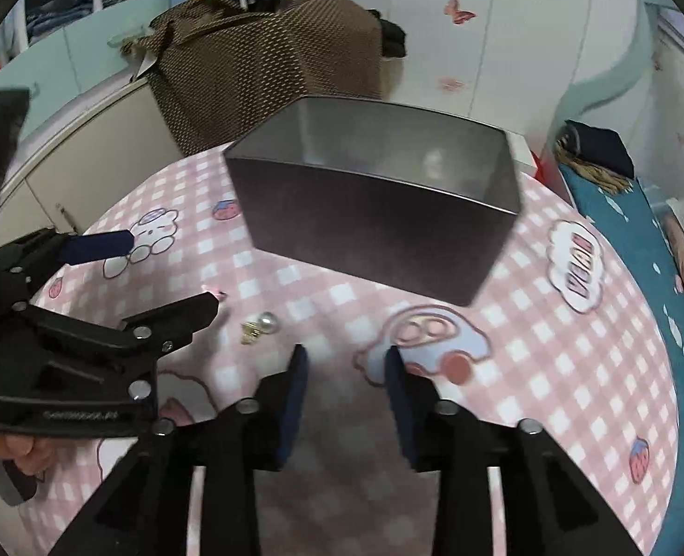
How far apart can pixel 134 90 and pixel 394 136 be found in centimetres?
79.1

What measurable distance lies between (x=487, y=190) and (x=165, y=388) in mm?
230

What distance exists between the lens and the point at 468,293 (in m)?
0.139

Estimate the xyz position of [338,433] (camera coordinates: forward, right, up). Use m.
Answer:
(0.113, -0.002, -0.068)

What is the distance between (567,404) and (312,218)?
0.558ft

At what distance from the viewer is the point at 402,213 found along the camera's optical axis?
0.378 ft

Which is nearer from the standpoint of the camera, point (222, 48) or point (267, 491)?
point (267, 491)

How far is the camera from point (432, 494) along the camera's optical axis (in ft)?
0.307

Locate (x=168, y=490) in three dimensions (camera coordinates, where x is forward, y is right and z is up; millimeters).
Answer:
(45, -42, -51)

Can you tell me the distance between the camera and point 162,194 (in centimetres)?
22.7

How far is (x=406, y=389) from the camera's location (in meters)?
0.090

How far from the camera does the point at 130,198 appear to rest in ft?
0.763

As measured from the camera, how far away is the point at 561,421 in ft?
0.340

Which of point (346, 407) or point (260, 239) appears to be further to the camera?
point (260, 239)

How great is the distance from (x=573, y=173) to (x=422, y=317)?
1083mm

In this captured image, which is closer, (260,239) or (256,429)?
(256,429)

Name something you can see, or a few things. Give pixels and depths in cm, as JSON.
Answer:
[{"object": "box", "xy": [383, 239], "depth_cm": 13.2}]

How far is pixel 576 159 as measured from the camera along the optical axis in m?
0.722
